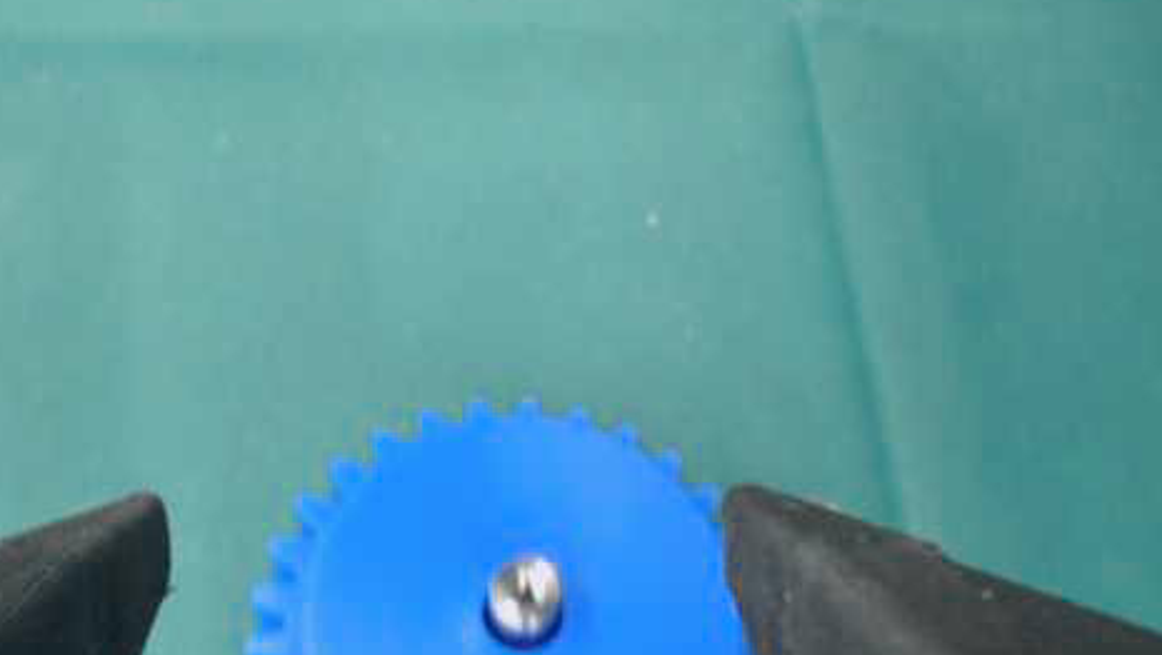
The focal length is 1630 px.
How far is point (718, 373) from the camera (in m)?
0.344
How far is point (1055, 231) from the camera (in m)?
0.358
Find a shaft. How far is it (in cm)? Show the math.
Position in the image: (523, 586)
Edges: (515, 645), (535, 555)
Apparent size = √((535 − 515)² + (645 − 555)²) = 92 px
Actual size ≈ 1.5 cm
Depth = focal length × actual size ÷ apparent size = 1630 × 1.5 ÷ 92 = 26.6 cm
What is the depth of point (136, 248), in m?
0.354
